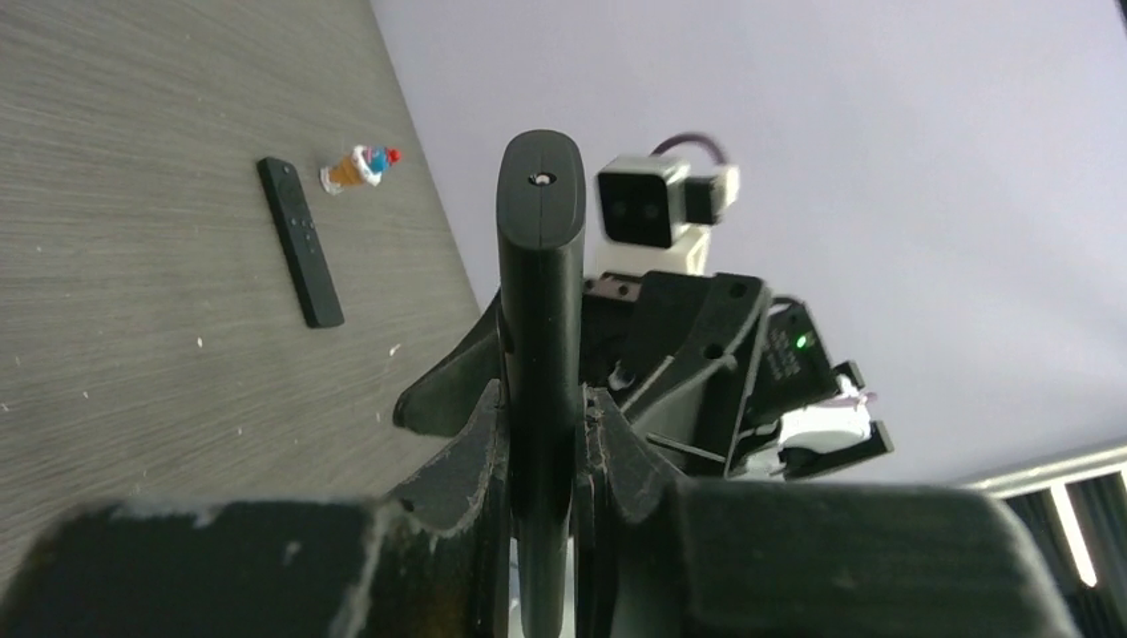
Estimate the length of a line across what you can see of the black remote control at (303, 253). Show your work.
True size: about 15.2 cm
Opposite edges: (273, 158), (327, 328)
Apparent size = sqrt((327 - 273)^2 + (328 - 158)^2) = 178 px
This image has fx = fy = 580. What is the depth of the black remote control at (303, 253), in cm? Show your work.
Depth = focal length * true size / apparent size = 580 * 15.2 / 178 = 49.5 cm
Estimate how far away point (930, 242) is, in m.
0.778
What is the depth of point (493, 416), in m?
0.112
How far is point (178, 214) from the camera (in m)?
0.382
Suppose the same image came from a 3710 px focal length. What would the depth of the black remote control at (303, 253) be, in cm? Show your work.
Depth = focal length * true size / apparent size = 3710 * 15.2 / 178 = 316.8 cm
